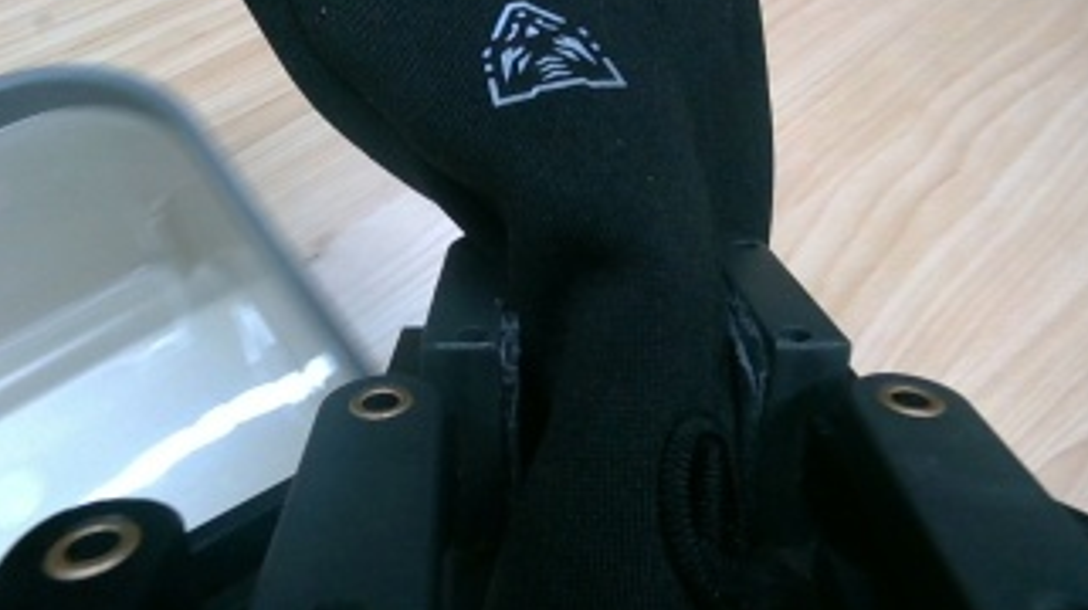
Express the location of the small white logo relative to the camera as a 3D vector in cm, with the axes being x right, y down, z forward.
(0.0, -3.2, 9.7)
How is the glove positioned relative to the camera? Give its x, y, z in cm, where the axes are x right, y down, z forward.
(0.8, -1.2, 9.1)
